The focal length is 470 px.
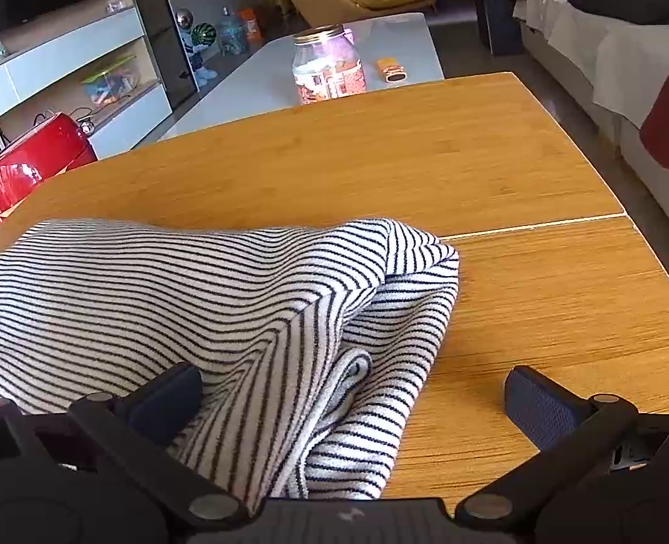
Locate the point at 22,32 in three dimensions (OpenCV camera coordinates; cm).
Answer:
(-149.2, -111.4, 163.2)

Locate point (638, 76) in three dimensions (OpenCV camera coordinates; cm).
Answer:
(67.0, -43.3, 80.9)

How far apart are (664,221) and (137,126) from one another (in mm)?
2459

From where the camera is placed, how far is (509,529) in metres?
0.052

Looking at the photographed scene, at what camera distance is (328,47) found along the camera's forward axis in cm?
70.2

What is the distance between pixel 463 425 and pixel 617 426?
8.0 cm

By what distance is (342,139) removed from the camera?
0.363 metres

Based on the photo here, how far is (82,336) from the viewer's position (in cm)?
16.8

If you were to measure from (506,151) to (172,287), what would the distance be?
0.739 ft

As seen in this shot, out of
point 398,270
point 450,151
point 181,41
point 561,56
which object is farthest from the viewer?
point 181,41

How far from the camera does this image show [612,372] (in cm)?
14.5

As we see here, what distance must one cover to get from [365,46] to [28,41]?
67.50 inches

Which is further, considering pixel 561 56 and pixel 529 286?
pixel 561 56

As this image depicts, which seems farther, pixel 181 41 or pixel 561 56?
pixel 181 41

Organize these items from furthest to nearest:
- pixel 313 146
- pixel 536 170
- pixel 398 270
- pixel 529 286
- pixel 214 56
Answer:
pixel 214 56
pixel 313 146
pixel 536 170
pixel 529 286
pixel 398 270

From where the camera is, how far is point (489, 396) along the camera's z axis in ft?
0.506

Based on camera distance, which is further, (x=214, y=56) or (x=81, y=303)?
(x=214, y=56)

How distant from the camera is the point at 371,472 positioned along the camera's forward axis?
0.112m

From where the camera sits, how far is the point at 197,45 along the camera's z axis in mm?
3012

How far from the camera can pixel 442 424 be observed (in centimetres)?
15.1

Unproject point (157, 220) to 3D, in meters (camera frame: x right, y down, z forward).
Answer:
(-0.133, -0.038, 0.333)

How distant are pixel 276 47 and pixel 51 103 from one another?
1.437 metres

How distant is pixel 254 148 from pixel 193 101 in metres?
2.717
